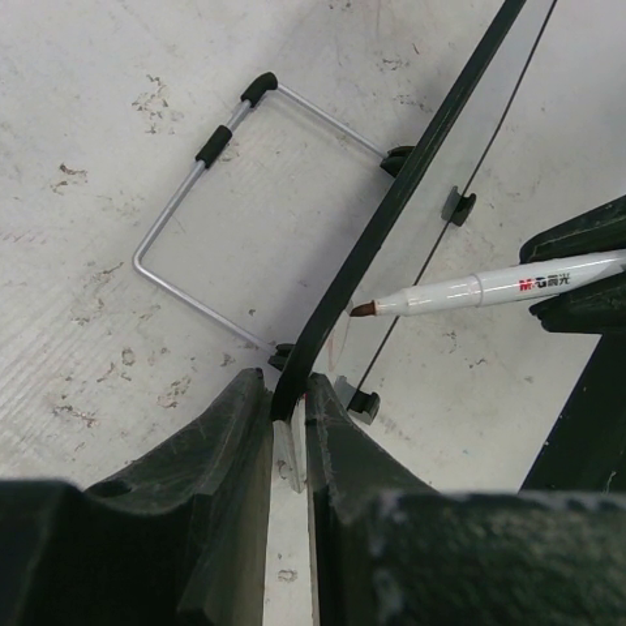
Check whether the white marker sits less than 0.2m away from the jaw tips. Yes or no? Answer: Yes
